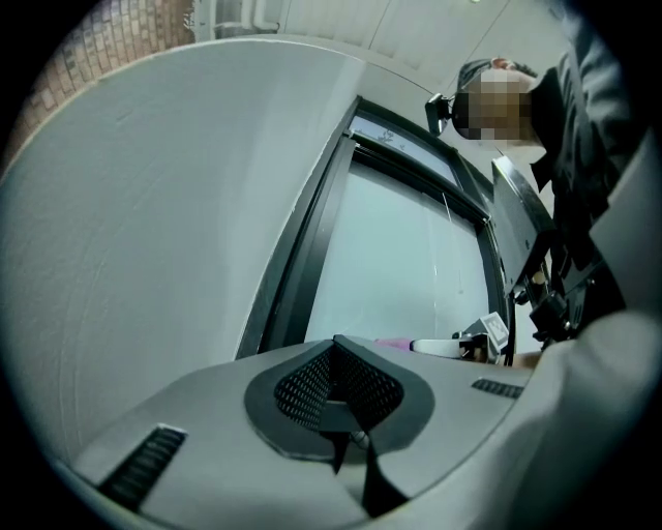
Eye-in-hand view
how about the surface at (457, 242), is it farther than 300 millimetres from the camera Yes.
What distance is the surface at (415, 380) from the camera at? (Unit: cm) 5.5 centimetres.
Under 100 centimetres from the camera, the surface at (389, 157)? Yes.
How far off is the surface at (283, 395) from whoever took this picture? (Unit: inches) 2.3 inches.
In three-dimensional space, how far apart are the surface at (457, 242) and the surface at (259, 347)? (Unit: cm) 81.9 centimetres.
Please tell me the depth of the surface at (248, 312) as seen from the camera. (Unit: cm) 22.4 centimetres.
